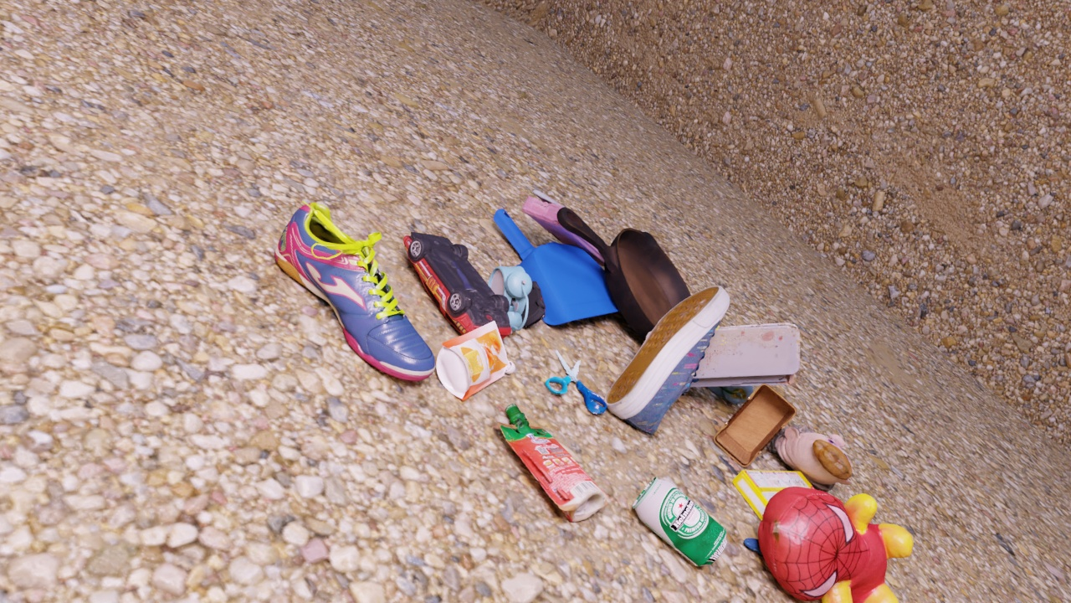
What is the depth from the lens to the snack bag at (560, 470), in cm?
82.5
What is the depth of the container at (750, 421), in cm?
111.2
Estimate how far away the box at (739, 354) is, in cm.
113.5
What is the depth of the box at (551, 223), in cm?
130.4
